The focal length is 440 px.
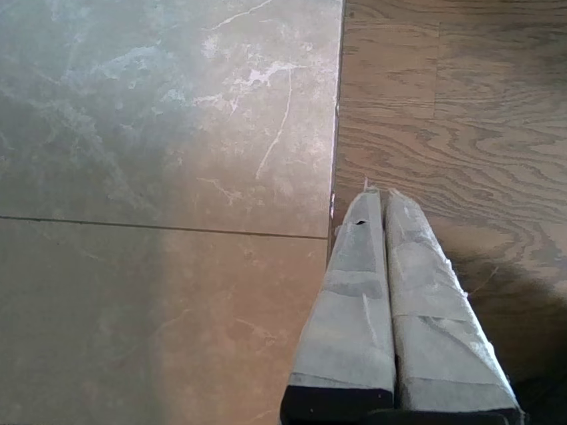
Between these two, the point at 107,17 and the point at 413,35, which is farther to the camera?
the point at 107,17

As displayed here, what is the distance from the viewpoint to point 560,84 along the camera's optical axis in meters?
0.531

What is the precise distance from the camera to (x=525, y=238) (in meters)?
0.544

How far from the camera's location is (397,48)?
56.8cm

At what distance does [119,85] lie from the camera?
0.628 m

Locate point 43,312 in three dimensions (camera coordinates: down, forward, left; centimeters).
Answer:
(14.4, 66.1, 33.9)

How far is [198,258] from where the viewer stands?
0.612m

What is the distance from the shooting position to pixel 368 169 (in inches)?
22.77

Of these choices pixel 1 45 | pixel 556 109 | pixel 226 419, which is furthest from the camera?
pixel 1 45

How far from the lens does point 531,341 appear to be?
0.546 meters

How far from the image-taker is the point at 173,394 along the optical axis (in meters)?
0.625

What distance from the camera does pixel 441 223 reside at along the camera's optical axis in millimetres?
561

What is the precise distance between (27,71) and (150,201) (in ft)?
0.817

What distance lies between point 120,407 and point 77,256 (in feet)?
0.739

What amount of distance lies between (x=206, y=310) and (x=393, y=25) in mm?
463

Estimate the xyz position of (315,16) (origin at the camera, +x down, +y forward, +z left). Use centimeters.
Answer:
(-26.4, 58.4, -4.6)

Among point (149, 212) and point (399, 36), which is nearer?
point (399, 36)

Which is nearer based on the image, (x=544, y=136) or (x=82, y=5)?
(x=544, y=136)

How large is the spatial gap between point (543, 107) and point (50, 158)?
0.679 m

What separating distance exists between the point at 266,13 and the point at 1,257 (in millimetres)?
511

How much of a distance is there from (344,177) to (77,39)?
0.412m

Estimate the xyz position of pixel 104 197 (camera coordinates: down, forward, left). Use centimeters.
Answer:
(-2.1, 63.3, 24.2)

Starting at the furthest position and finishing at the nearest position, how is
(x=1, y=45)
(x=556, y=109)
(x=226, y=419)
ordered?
(x=1, y=45) > (x=226, y=419) > (x=556, y=109)
